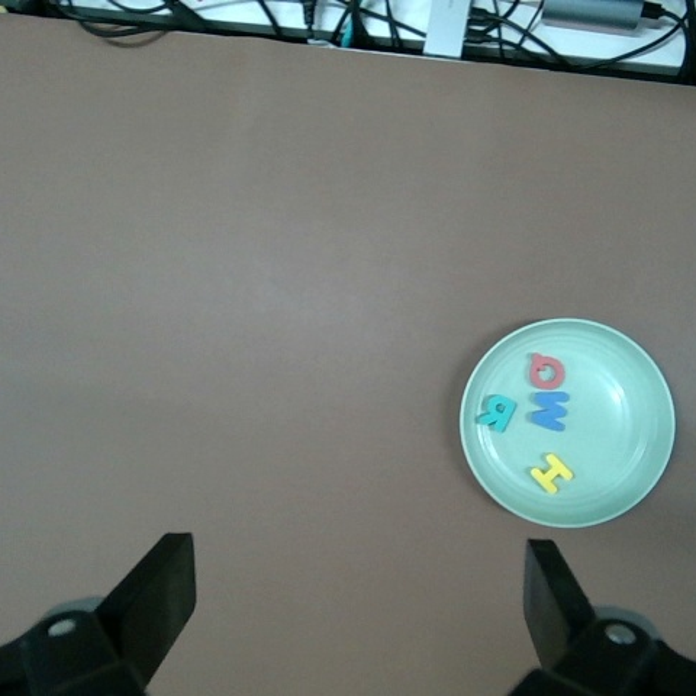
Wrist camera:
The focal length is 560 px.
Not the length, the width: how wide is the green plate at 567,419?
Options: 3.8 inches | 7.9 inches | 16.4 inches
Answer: 7.9 inches
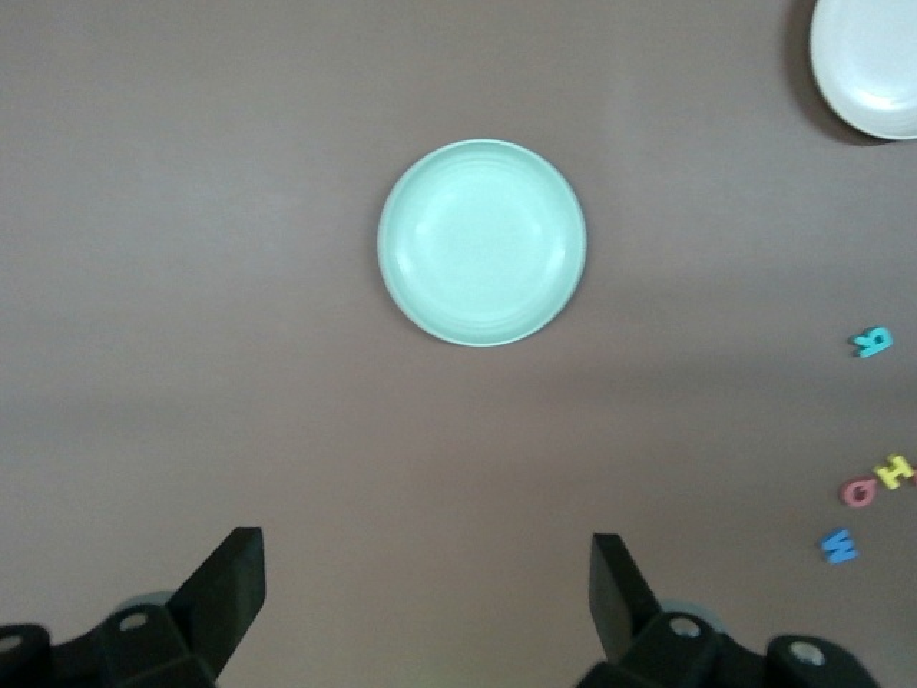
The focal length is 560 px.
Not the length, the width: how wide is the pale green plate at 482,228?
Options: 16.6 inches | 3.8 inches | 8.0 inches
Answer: 8.0 inches
